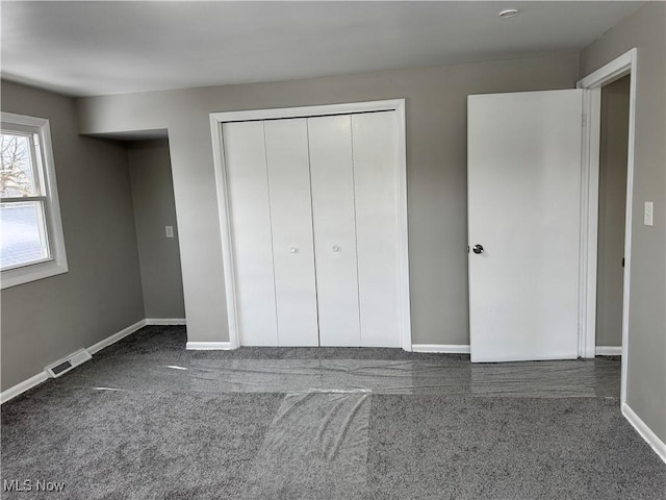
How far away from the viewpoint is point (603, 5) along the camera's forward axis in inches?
85.9

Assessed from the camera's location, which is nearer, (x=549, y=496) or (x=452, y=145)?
(x=549, y=496)

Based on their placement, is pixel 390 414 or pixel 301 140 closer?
pixel 390 414

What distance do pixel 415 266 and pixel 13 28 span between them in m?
2.84

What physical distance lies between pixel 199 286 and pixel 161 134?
1.43 meters

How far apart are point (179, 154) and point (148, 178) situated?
0.97 m

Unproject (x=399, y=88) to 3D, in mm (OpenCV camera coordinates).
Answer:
(495, -1213, 3270)

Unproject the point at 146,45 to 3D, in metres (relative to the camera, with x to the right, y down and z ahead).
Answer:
(-1.05, -1.15, 2.45)

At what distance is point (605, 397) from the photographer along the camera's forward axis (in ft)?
8.63

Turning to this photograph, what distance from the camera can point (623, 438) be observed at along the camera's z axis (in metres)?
2.22

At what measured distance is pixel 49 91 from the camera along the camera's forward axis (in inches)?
133

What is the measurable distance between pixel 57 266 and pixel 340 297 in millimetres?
2282

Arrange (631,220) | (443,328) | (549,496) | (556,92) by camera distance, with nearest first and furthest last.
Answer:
(549,496) → (631,220) → (556,92) → (443,328)

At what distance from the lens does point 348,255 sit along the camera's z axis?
3590 millimetres

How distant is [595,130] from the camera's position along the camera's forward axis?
9.71 feet

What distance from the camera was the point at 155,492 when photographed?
200cm

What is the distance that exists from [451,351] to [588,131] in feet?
6.11

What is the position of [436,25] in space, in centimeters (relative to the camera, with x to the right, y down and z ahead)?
(56, -121, 236)

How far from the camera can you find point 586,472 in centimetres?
199

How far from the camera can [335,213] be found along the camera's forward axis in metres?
3.55

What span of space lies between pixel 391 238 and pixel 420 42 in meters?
1.44

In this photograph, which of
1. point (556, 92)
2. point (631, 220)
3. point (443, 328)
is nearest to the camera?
point (631, 220)

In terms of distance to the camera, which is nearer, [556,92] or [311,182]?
[556,92]
